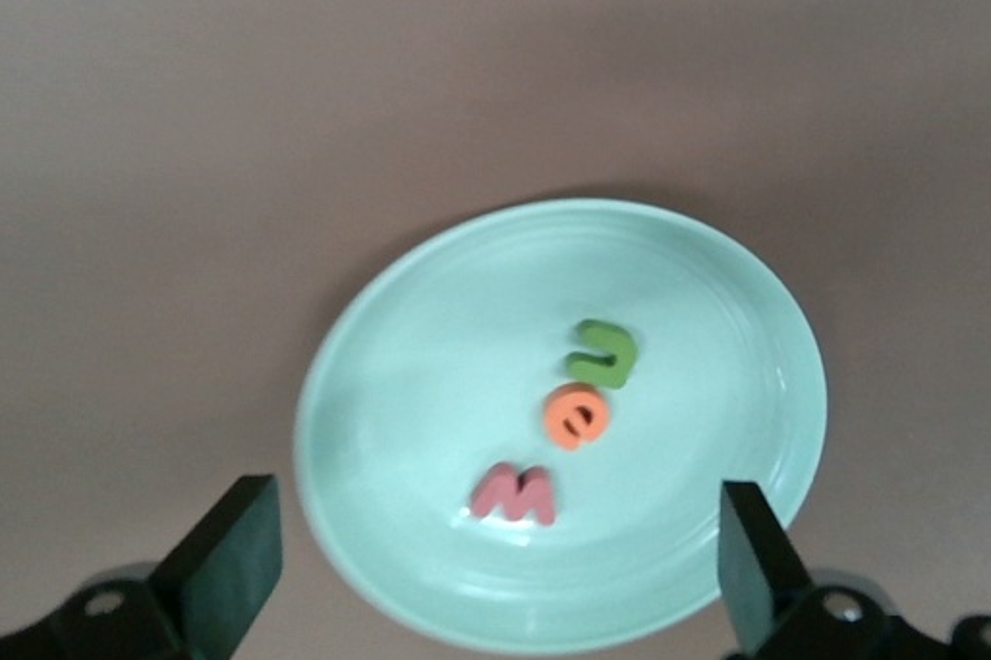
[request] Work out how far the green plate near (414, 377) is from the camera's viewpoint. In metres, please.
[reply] 0.285 m
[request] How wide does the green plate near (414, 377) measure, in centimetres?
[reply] 20.0 cm
